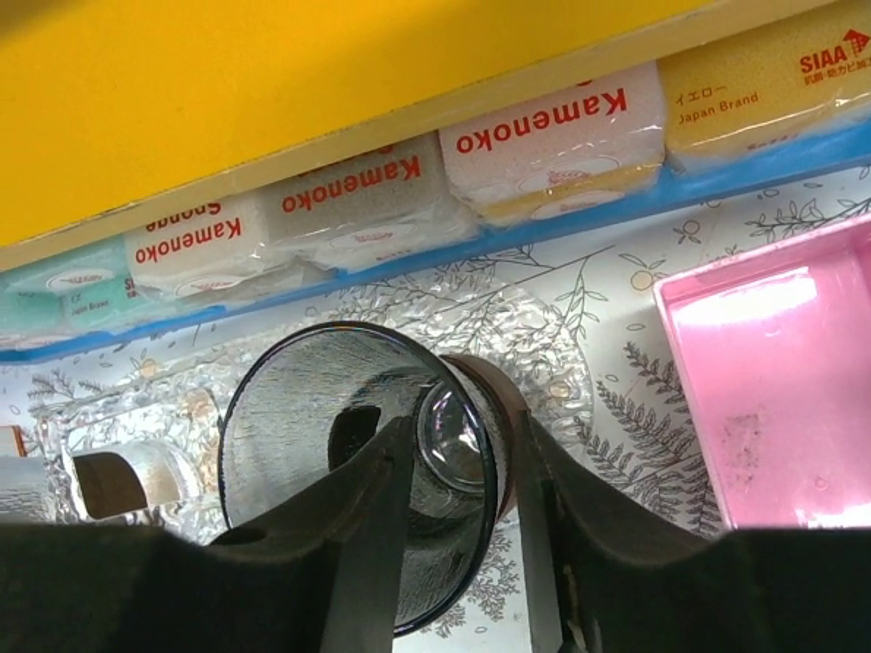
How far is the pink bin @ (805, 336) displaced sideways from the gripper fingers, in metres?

It's 0.125 metres to the right.

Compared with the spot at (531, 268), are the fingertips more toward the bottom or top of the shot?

The fingertips are nearer the bottom of the shot than the spot at (531, 268).

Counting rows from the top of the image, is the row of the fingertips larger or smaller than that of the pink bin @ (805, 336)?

The row number is larger for the fingertips.

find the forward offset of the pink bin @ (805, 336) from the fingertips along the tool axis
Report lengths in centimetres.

Something like 6.1 centimetres.

